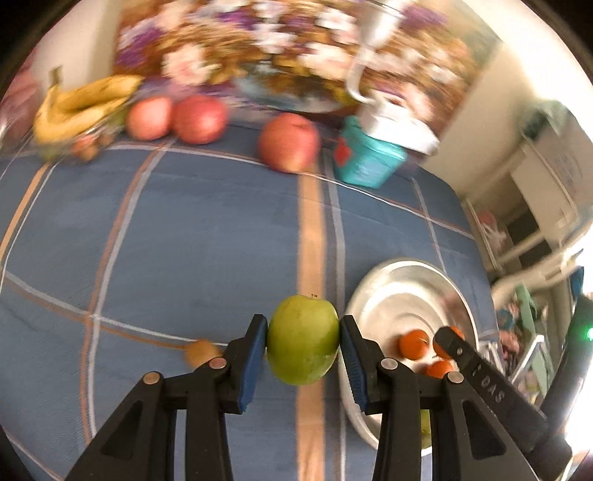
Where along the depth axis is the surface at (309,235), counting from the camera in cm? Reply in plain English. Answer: Judging by eye, the surface at (309,235) is 24.4 cm from the camera.
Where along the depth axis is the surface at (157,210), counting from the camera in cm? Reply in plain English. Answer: Judging by eye, the surface at (157,210) is 20.3 cm from the camera.
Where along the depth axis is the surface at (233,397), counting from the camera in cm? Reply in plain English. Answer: Judging by eye, the surface at (233,397) is 6.2 cm from the camera.
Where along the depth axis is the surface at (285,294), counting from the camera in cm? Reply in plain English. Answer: Judging by eye, the surface at (285,294) is 21.1 cm from the camera.
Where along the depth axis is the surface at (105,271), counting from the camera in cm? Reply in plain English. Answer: Judging by eye, the surface at (105,271) is 15.9 cm from the camera.
